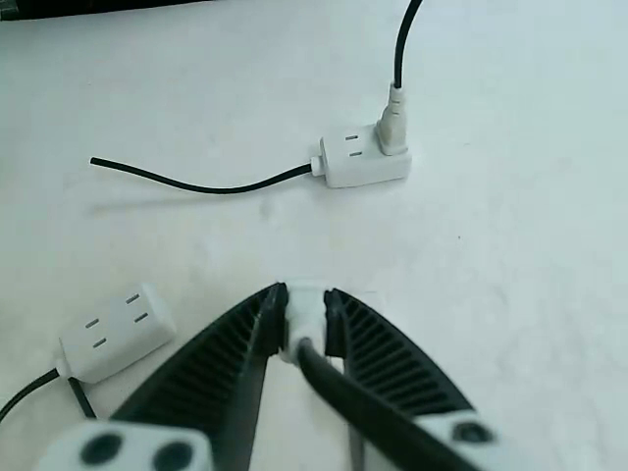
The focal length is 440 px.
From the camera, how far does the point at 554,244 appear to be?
22.9 cm

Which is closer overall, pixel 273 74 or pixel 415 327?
pixel 415 327

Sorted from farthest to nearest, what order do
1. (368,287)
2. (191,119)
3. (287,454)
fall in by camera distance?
(191,119), (368,287), (287,454)

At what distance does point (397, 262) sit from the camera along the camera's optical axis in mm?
236

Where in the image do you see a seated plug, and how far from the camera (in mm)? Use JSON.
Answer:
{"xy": [392, 129], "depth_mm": 230}

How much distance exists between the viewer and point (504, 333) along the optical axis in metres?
0.21

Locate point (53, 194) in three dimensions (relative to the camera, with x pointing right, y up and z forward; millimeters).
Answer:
(-164, 23, 289)

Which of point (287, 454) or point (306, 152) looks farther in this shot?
point (306, 152)

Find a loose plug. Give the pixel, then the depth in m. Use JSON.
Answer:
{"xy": [305, 329], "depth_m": 0.118}

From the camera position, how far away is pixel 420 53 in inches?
11.69

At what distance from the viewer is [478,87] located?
279 millimetres

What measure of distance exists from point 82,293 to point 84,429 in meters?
0.20

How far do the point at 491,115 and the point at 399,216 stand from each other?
0.09 m

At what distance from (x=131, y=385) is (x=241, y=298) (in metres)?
0.07

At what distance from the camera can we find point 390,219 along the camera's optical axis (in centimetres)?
24.8

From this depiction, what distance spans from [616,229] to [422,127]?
11.6cm

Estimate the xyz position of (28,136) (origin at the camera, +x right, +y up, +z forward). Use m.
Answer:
(-0.197, 0.066, 0.315)

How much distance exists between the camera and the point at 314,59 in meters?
0.31

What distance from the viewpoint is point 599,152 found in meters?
0.25
